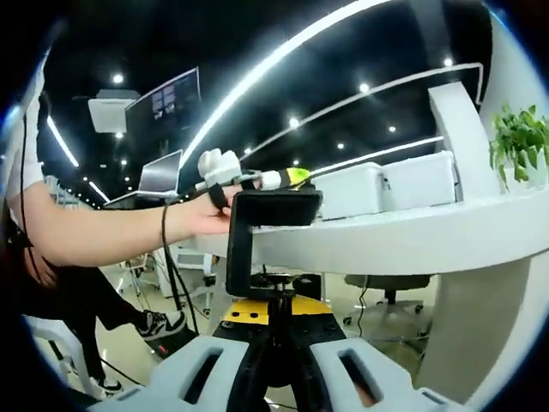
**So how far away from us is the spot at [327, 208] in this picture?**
1.08 meters

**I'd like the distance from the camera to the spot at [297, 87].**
2.57 meters

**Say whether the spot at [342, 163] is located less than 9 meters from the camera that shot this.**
Yes

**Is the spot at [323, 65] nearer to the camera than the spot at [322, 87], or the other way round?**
The spot at [323, 65]

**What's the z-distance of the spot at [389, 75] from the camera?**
2.02 meters

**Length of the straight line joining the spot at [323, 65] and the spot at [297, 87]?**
0.64 meters

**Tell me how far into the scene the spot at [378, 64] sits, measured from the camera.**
1.87 meters

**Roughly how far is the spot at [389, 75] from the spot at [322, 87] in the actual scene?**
1.25 meters

